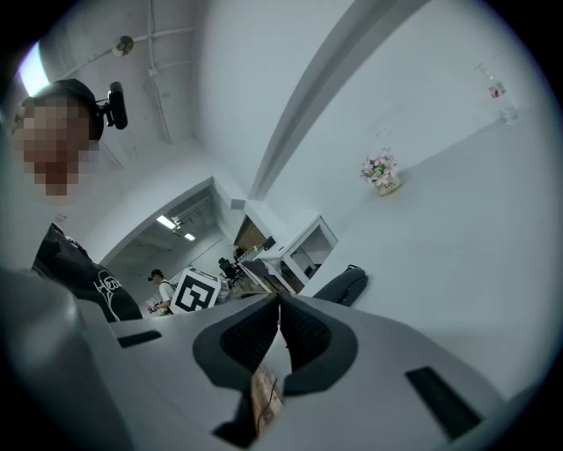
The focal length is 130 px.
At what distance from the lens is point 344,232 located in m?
1.14

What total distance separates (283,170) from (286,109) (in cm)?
57.7

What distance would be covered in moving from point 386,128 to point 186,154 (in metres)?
2.39

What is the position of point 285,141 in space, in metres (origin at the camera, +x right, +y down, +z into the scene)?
(0.025, -0.690, 0.973)

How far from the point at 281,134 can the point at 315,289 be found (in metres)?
1.05

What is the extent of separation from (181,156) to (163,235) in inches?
159.50

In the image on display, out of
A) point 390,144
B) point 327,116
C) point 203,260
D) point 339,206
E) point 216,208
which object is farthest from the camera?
point 203,260

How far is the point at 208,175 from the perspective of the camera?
5.667ft

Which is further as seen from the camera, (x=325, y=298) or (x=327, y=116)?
(x=327, y=116)

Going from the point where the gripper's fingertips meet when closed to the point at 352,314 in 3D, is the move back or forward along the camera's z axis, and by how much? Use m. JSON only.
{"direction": "back", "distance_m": 0.042}

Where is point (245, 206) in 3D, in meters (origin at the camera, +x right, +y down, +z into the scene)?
(-0.554, -0.300, 1.965)

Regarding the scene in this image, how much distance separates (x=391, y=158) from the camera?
16.76 inches

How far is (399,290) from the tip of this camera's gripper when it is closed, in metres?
0.23

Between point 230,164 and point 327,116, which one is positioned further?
point 230,164

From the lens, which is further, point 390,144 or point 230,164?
point 230,164

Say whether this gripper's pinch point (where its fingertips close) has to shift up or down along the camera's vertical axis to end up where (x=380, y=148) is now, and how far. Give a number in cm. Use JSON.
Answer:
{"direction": "up", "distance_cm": 47.5}

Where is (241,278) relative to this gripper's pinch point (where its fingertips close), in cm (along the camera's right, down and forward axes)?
(-142.8, 179.0, 427.2)

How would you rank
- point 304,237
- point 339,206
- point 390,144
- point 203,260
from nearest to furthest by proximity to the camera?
point 390,144
point 339,206
point 304,237
point 203,260

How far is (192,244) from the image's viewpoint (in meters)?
5.09

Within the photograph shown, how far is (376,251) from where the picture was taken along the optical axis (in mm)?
302

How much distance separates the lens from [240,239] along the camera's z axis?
4556mm

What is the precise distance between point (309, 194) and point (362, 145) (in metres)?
0.61

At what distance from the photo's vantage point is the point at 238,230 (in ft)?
11.87

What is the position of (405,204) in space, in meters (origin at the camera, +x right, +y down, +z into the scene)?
(0.406, -0.071, 0.341)

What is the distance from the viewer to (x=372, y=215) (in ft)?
1.55

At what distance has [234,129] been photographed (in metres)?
1.06

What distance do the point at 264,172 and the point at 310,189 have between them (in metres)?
0.56
